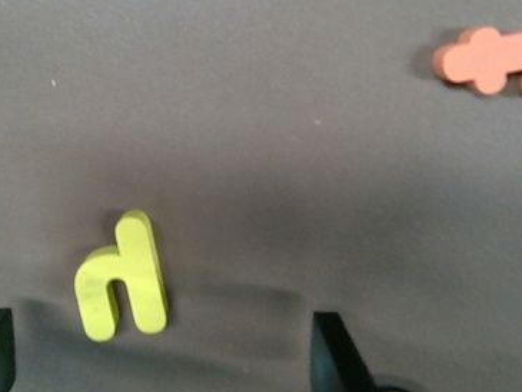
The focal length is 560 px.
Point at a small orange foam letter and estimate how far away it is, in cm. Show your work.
Location: (484, 55)
Edge pixels: (497, 92), (504, 34)
Apparent span = √((504 − 497)² + (92 − 34)²) = 58 px
Actual span ≈ 1.5 cm
Distance from the camera = focal length × actual span / apparent span = 560 × 1.5 / 58 = 14.5 cm
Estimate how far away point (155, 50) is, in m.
0.15
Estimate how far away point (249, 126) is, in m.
0.15
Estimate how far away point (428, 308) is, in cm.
15.6
